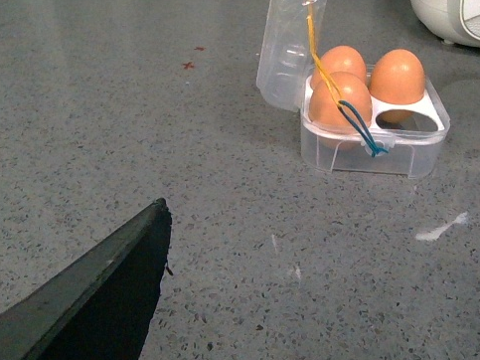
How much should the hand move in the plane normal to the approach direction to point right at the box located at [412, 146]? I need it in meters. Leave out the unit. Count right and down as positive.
(0.066, 0.066)
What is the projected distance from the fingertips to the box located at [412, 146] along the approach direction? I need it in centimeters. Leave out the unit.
13.7
